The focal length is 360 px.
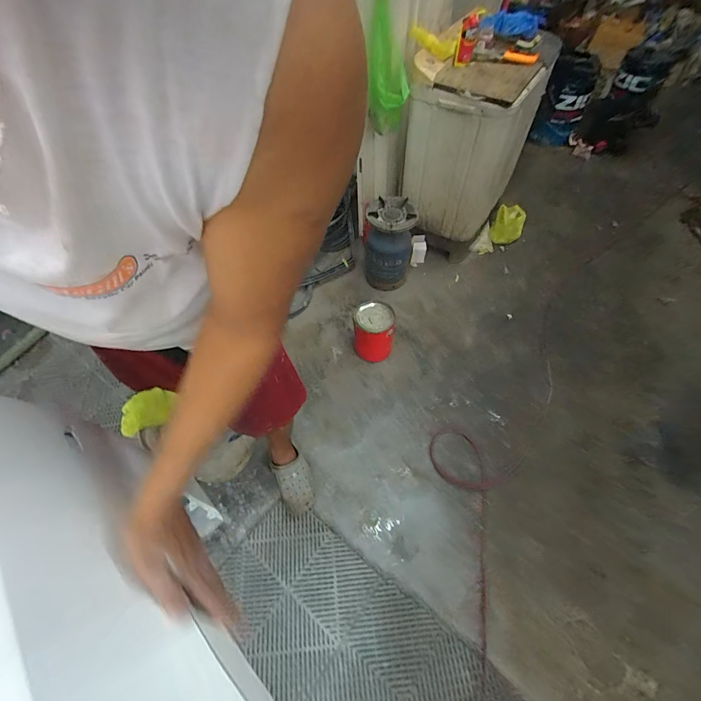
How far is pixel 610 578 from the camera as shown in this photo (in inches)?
42.64

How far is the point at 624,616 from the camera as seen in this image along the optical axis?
3.375 ft

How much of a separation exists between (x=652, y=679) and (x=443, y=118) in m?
1.81

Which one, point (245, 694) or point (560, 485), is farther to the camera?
point (560, 485)

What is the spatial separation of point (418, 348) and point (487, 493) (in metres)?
0.61

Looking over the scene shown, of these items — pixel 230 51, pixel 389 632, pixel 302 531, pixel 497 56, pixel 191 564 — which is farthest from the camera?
pixel 497 56

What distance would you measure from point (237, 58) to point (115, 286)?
7.40 inches

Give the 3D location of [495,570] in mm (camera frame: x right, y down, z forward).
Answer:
(451, 683, 1111)

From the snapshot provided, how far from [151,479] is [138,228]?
309mm

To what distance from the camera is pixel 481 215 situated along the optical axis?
5.279ft

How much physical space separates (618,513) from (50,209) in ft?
5.24

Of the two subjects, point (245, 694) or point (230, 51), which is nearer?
point (230, 51)

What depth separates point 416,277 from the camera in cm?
178.2

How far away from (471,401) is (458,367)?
16.7cm

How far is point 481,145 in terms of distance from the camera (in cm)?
132.5

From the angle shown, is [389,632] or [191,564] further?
[389,632]

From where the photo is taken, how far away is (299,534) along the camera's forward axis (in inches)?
44.90

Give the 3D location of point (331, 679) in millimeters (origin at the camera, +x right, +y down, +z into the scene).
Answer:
(-50, 870, 946)

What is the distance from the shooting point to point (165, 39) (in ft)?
0.51

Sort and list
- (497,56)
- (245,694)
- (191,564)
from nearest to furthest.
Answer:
(245,694), (191,564), (497,56)

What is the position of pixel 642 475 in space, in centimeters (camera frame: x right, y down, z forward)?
(102.4, 43.9, 125.7)

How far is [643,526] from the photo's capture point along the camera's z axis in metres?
1.19

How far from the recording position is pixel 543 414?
53.41 inches
